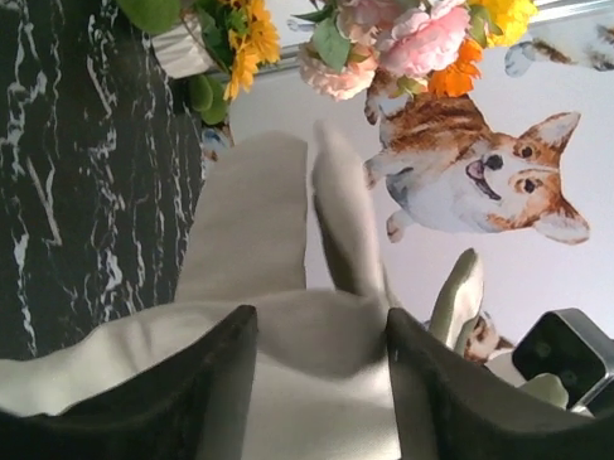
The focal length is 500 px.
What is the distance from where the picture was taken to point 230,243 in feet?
0.650

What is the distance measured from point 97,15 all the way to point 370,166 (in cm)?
44.5

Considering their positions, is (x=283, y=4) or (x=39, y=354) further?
(x=283, y=4)

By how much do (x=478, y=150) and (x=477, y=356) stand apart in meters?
0.323

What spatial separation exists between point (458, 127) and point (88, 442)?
81.4 cm

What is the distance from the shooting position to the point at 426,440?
0.101m

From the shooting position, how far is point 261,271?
188 millimetres

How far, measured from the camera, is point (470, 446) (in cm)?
7.0

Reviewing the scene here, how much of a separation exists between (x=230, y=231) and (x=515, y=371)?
174 mm

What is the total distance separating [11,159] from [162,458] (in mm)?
422

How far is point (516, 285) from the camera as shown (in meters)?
0.741

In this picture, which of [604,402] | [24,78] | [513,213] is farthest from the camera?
[513,213]

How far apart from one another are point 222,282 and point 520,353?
0.170m

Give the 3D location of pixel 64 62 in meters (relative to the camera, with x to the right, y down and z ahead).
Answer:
(-0.241, -0.167, 0.505)

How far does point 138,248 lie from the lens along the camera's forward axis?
58.3 centimetres

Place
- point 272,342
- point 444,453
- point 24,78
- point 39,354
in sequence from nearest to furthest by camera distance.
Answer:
point 444,453 → point 272,342 → point 39,354 → point 24,78

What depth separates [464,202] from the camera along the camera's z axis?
2.555ft

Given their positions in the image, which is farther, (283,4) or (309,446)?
(283,4)

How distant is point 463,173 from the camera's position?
2.575ft

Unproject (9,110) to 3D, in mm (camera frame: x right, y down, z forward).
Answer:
(-249, -100, 424)

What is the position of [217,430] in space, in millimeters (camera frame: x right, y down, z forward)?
(-19, 43, 105)

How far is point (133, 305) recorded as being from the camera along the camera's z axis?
557mm

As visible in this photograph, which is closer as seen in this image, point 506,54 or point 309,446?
point 309,446
